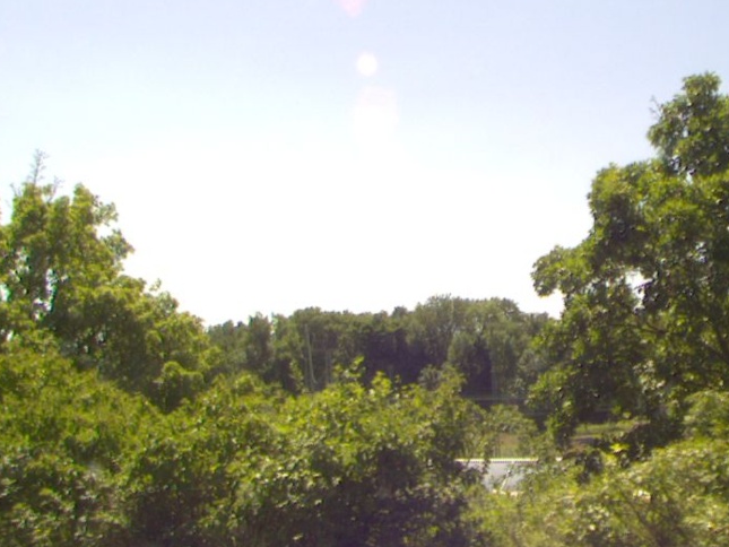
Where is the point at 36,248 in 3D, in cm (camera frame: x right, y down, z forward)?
(-415, -28, 1456)

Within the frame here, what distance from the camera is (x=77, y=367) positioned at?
12.7 m

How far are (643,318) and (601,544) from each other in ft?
22.7

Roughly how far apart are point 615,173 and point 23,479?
294 inches

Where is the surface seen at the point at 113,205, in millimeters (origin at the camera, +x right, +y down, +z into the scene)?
(-3593, -916, 16500)

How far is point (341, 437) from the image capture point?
7.51m

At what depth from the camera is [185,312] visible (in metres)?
16.5

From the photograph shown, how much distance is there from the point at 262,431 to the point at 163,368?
7.97 meters

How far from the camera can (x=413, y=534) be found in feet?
22.4

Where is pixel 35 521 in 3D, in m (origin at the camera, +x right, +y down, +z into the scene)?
(-2.58, 1.89, 8.78)

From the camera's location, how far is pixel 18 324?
13.7 m

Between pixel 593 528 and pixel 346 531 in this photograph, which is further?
pixel 346 531

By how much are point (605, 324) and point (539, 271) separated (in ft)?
6.30

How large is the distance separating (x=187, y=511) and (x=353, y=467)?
5.85ft

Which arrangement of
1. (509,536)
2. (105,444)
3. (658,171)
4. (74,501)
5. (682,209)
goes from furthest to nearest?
(658,171) > (682,209) > (105,444) > (74,501) > (509,536)

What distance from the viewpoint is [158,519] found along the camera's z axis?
27.2 ft

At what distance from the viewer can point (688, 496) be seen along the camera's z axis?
6.23 m

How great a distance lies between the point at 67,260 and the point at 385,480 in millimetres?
9008

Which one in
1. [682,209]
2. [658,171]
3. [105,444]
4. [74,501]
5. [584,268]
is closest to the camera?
[74,501]

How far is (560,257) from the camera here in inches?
539

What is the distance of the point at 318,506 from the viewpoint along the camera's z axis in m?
7.10

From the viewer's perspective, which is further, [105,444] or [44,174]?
[44,174]

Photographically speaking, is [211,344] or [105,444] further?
[211,344]
